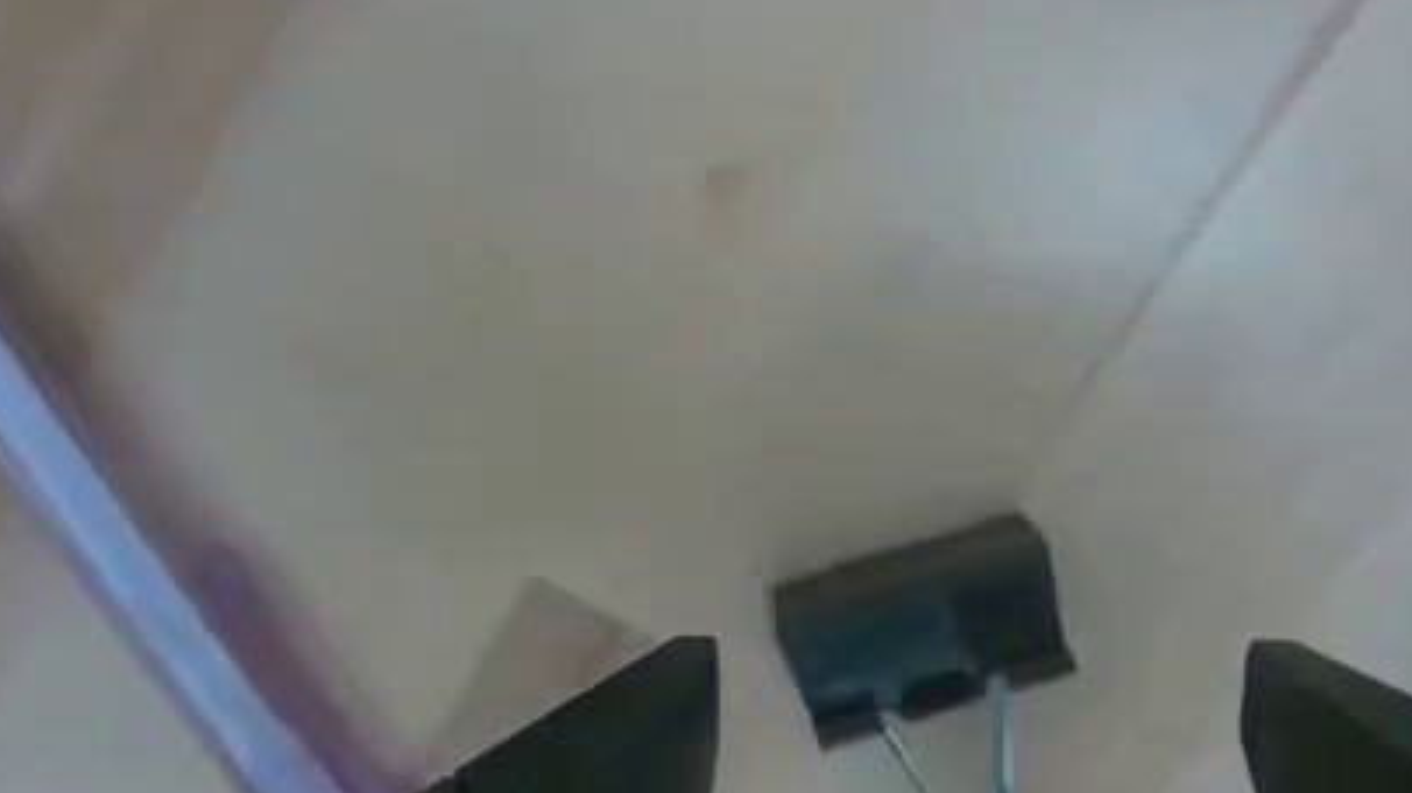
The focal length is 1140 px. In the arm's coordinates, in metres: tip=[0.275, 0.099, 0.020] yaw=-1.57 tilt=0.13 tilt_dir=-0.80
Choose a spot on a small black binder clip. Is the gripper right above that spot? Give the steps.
Small black binder clip: at (920, 634)
Spot straight below the gripper: (945, 580)
Gap right in the picture ≈ -0.003 m
Gap up in the picture ≈ -0.006 m
Picture right, in the arm's axes = (cos(yaw), sin(yaw)) = (cos(-1.57), sin(-1.57)) = (0.001, -1.000)
Picture up, in the arm's axes = (-sin(yaw), cos(yaw)) = (1.000, 0.001)
Move = gap right × picture right + gap up × picture up = -0.003 × (0.001, -1.000) + (-0.006) × (1.000, 0.001) = (-0.006, 0.003) m
Goal = tip + move = (0.275, 0.099) + (-0.006, 0.003) = (0.269, 0.102) m
Distance to move = √((-0.006)² + 0.003²) = 0.007 m
Lined up (within 0.02 m)? 0.007 < 0.02, so yes
